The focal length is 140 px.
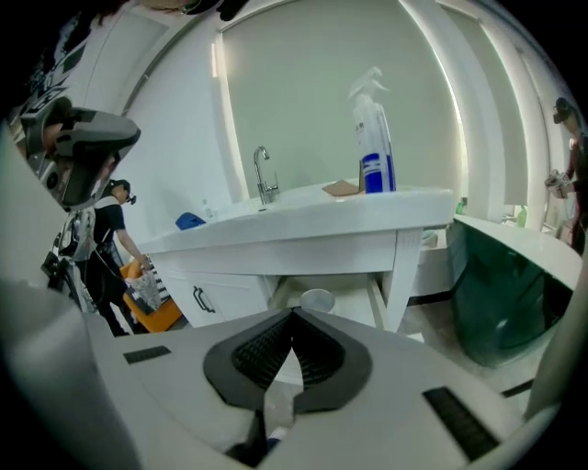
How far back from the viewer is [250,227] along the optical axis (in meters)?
0.23

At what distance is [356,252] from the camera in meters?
0.23

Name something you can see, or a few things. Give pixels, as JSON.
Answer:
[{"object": "bowl", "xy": [317, 299]}, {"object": "drawer", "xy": [354, 301]}]

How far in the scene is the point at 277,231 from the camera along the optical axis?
21.7 centimetres

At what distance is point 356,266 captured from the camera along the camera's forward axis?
9.63 inches

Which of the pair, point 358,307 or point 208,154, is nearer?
point 358,307

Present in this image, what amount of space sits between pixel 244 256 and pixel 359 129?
0.36 metres

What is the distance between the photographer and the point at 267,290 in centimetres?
35.6

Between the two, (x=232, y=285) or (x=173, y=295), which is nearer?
(x=232, y=285)

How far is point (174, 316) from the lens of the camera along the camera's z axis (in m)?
0.78

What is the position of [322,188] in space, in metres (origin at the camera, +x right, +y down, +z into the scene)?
(0.122, -0.217, 0.549)

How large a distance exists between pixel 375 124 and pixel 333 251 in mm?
238

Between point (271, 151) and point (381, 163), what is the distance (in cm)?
78.8

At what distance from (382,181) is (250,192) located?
0.89m

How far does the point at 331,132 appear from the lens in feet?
2.17

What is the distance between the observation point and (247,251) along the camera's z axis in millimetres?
303

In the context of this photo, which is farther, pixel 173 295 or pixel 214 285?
pixel 173 295

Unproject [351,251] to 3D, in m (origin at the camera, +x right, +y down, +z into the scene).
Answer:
(0.103, 0.020, 0.236)
